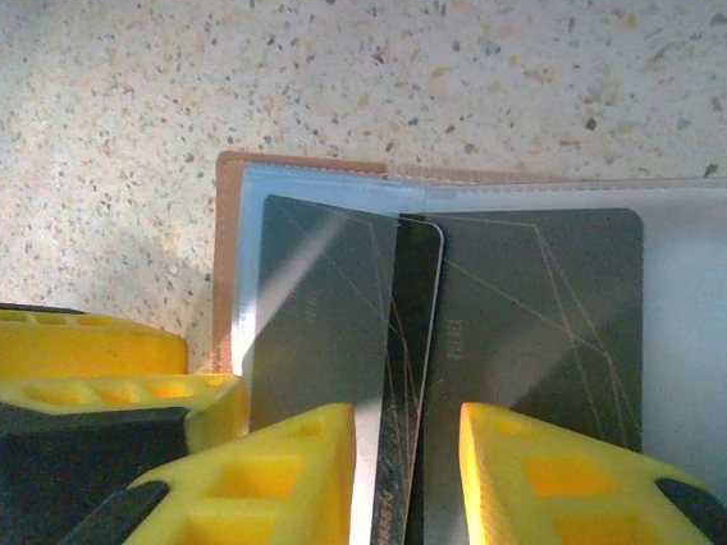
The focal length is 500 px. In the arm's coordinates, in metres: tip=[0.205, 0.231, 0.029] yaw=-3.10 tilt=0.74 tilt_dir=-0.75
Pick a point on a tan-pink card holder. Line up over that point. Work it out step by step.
Tan-pink card holder: pixel (225, 251)
Where the gripper would land: (421, 421)
Error right in the picture ≈ -0.078 m
Error up in the picture ≈ 0.035 m
Picture right, in the arm's axes = (cos(yaw), sin(yaw)) = (cos(-3.10), sin(-3.10)) = (-0.999, -0.042)
Picture up, in the arm's axes = (-sin(yaw), cos(yaw)) = (0.042, -0.999)
Move = error right × picture right + error up × picture up = -0.078 × (-0.999, -0.042) + 0.035 × (0.042, -0.999) = (0.079, -0.032) m
Target = tip + move = (0.205, 0.231) + (0.079, -0.032) = (0.284, 0.199) m
Length of the move = √(0.079² + (-0.032)²) = 0.085 m
Lined up before moving (within 0.02 m)? 0.085 ≥ 0.02, so no
